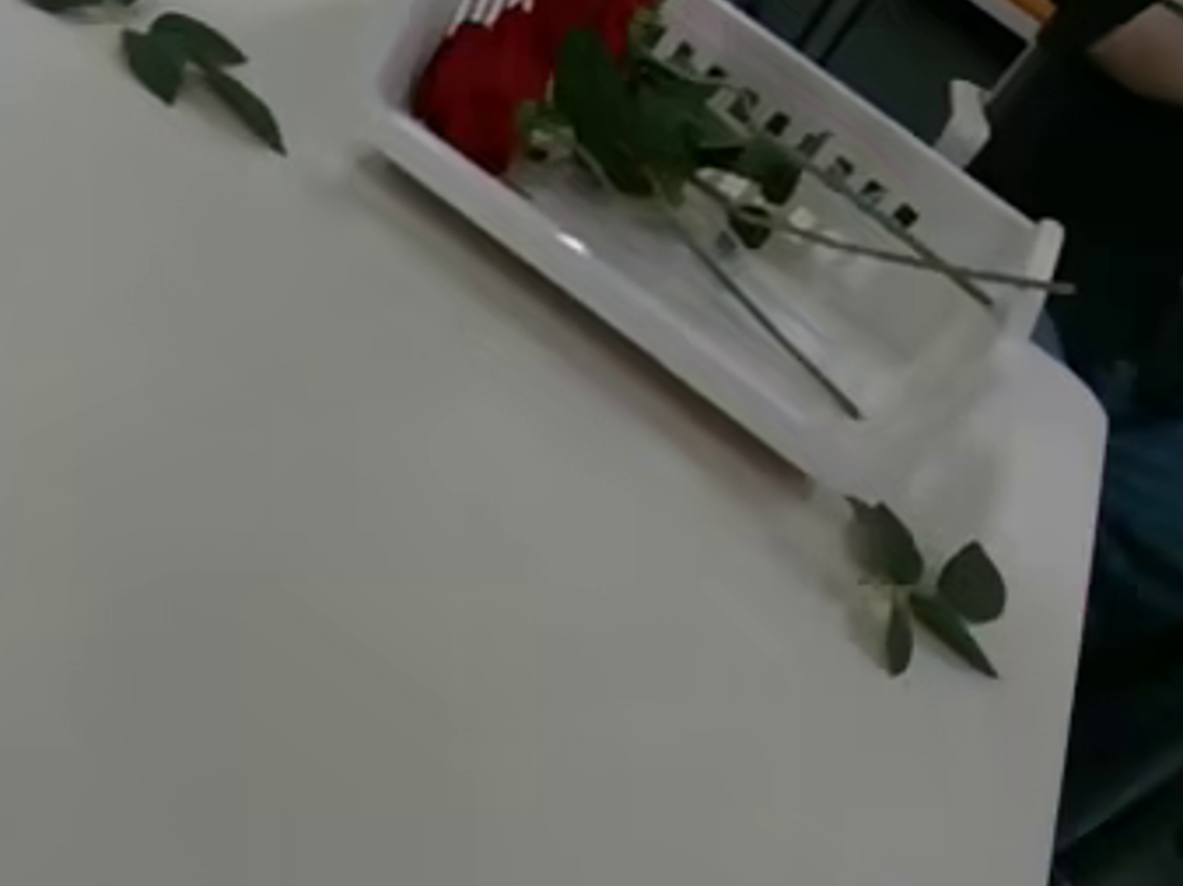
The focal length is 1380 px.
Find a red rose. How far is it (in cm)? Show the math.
Pixel: (477, 89)
Edge pixels: (434, 52), (534, 102)
Apparent size = √((534 - 434)² + (102 - 52)²) = 112 px
Actual size ≈ 6.1 cm
Distance = focal length × actual size / apparent size = 1380 × 6.1 / 112 = 75.2 cm
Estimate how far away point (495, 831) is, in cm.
47.5
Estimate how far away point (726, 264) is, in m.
0.87
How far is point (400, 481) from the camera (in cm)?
58.0
